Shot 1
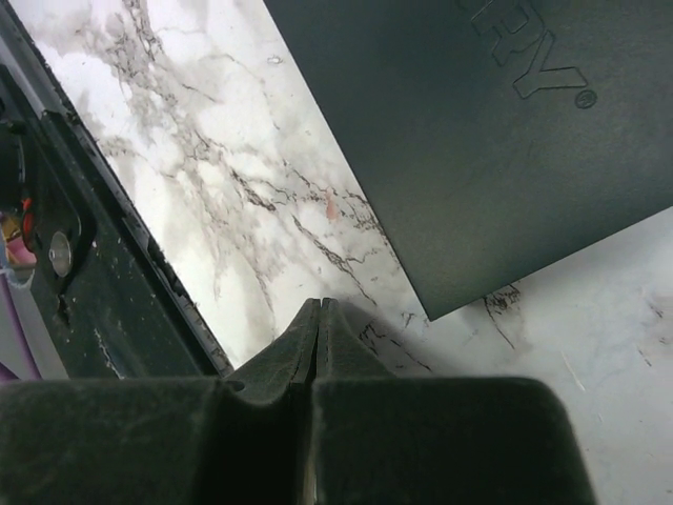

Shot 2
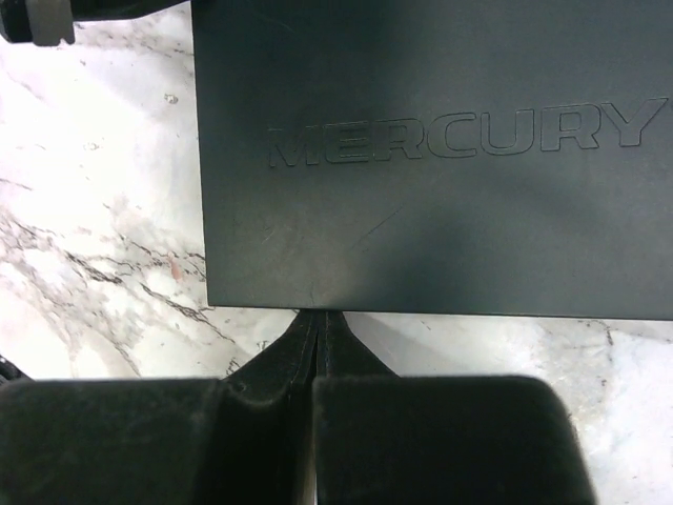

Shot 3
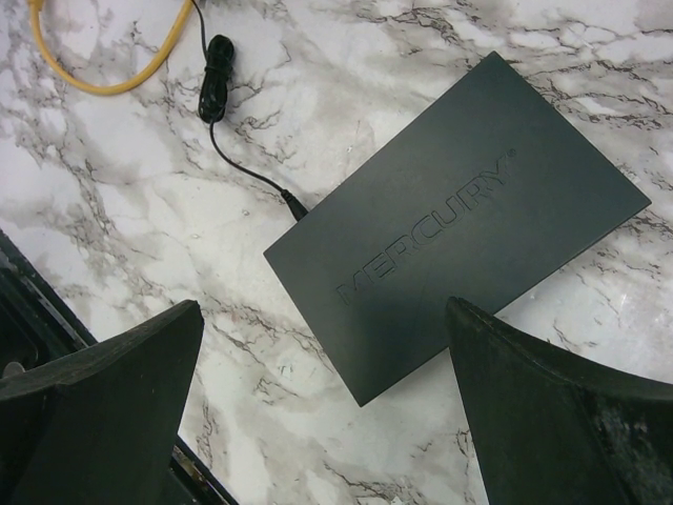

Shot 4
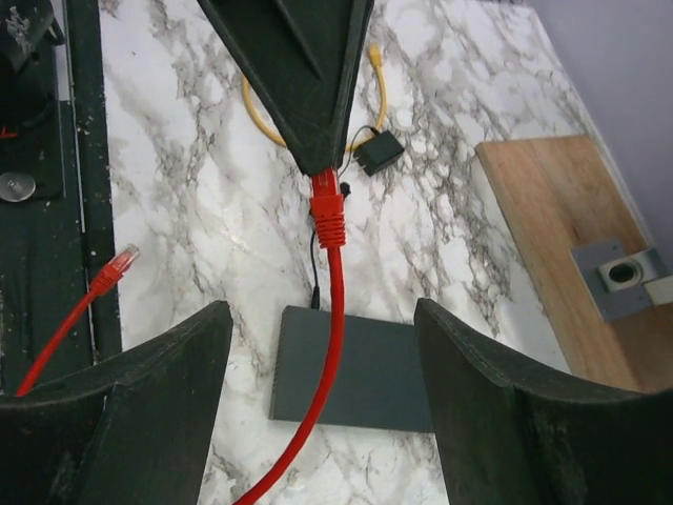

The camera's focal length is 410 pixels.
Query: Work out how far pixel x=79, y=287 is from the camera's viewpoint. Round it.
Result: 14 in
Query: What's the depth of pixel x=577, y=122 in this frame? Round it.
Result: 26 in
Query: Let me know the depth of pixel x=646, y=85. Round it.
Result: 24 in
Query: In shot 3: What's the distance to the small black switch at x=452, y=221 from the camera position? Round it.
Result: 8 in
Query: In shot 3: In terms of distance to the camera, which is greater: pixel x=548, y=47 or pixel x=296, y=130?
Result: pixel x=296, y=130
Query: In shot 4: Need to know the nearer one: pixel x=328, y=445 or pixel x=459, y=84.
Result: pixel x=328, y=445
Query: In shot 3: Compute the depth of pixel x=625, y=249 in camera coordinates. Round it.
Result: 7 in
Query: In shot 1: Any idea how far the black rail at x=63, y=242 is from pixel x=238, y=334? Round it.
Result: 7 in
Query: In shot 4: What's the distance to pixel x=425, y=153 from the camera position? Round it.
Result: 21 in
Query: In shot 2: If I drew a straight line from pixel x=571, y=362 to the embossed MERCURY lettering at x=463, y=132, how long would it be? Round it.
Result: 3 in
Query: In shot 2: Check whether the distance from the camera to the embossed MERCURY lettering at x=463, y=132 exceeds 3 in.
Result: yep
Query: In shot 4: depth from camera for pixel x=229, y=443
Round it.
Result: 14 in
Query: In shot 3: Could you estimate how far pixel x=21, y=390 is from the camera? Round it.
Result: 3 in
